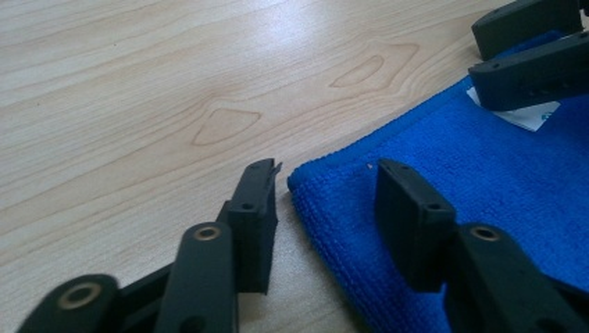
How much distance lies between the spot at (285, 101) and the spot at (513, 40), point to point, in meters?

0.118

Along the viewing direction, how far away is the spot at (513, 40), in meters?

0.148

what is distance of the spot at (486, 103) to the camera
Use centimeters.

13.0

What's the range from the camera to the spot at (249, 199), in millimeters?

73

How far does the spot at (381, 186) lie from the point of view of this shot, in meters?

0.090

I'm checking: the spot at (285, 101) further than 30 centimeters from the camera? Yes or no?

no

